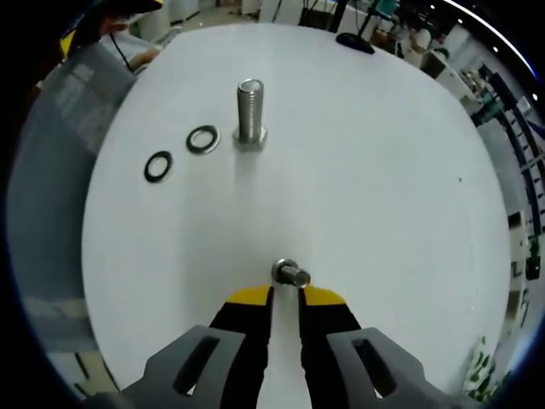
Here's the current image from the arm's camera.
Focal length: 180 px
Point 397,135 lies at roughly 0.20 metres from the camera.
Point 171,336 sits 0.11 metres from the camera.
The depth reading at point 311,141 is 0.17 metres.
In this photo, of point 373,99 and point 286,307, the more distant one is point 373,99.
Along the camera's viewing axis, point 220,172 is 0.15 metres out.
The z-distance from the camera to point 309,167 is 0.16 metres.
